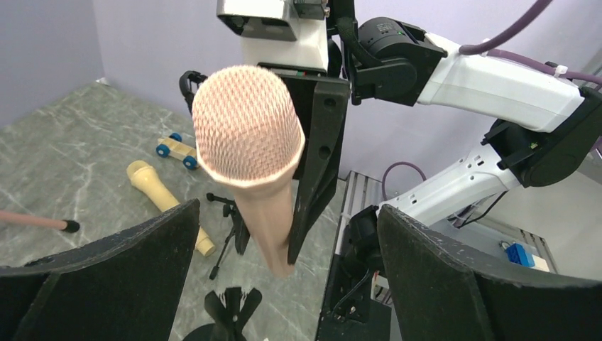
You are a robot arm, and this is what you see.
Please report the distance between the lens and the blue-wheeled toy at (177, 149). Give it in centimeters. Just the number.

66.6

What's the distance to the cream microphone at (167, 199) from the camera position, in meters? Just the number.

0.557

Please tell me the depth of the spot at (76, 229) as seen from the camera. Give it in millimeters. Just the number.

498

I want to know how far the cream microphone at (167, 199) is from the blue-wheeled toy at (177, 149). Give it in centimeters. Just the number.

14.9

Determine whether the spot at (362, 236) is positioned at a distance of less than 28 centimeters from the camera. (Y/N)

N

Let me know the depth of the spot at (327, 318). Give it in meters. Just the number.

0.514

